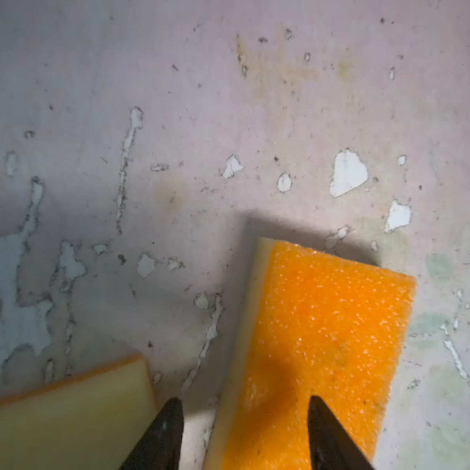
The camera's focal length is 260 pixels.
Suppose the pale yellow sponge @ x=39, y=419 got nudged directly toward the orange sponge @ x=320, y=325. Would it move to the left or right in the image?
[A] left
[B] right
B

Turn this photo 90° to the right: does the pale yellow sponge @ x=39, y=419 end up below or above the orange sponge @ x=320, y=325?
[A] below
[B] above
B

